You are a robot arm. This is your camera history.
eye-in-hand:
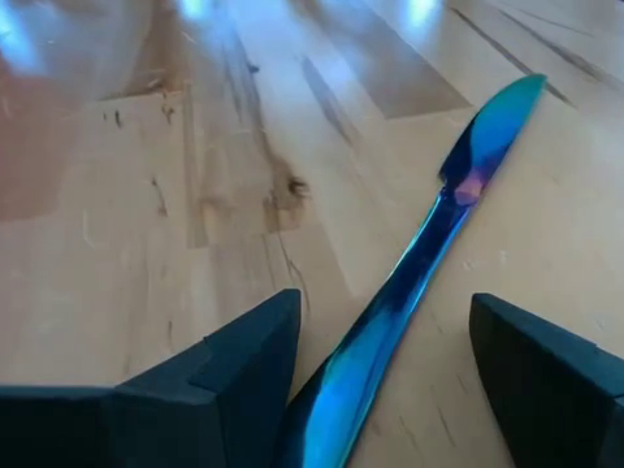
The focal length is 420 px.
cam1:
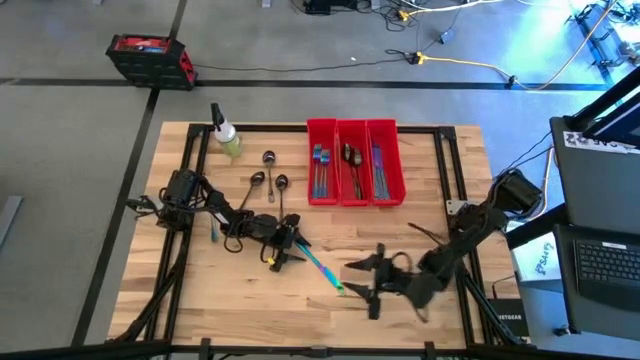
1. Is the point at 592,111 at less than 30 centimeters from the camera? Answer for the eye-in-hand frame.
yes
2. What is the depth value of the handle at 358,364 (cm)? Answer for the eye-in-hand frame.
10 centimeters
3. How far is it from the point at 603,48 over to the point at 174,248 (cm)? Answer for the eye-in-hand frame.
27 centimeters
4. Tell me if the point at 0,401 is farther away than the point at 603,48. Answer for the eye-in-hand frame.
no
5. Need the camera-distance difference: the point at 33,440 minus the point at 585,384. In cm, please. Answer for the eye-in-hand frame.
-2 centimeters
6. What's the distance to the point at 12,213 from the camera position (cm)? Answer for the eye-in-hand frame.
15 centimeters
